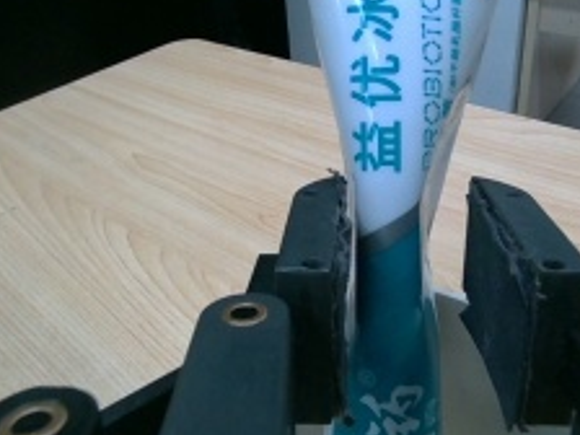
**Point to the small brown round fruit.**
I can't tell, because I don't see any small brown round fruit.

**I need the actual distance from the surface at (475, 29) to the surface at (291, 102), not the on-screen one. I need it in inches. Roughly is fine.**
Just about 14 inches.

